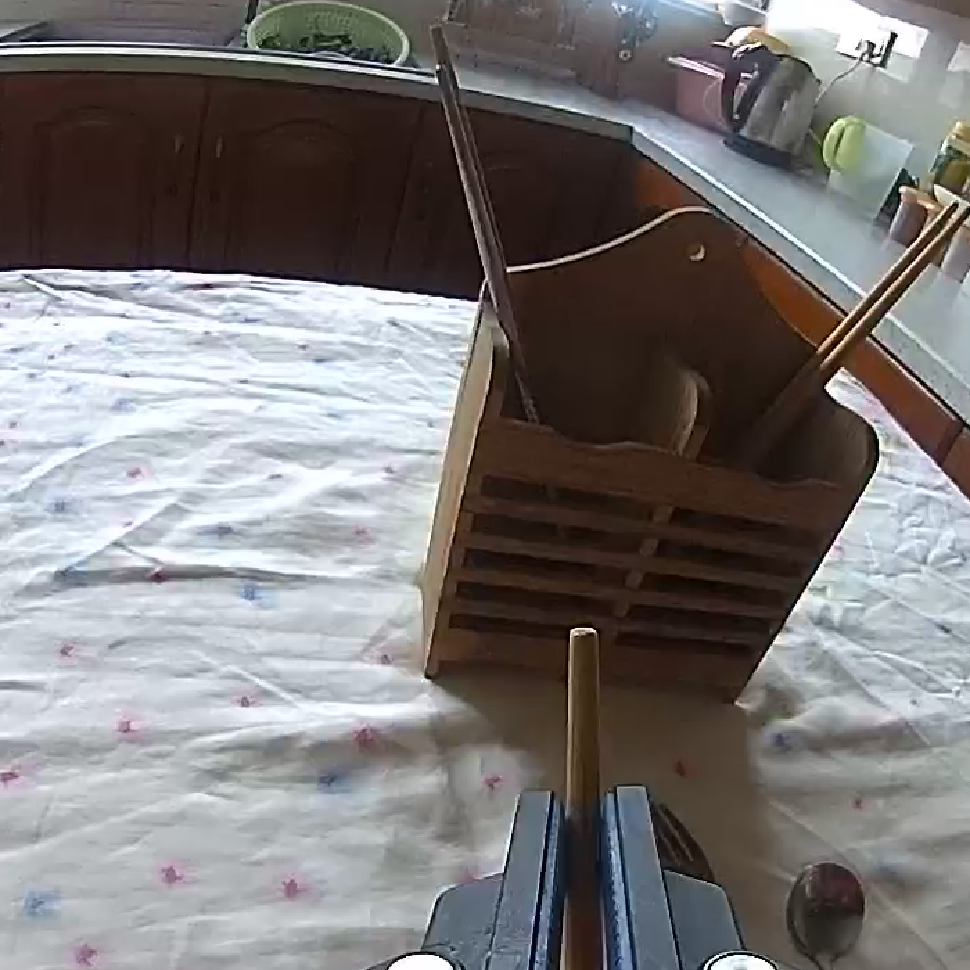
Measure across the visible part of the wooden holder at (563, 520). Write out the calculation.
Real size: about 18.9 cm
Edge pixels: (636, 684), (672, 213)
Size in the image = sqrt((672 - 636)^2 + (684 - 213)^2) = 472 px
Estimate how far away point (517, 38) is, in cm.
147.8
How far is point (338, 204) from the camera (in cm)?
128.2
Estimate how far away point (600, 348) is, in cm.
31.5
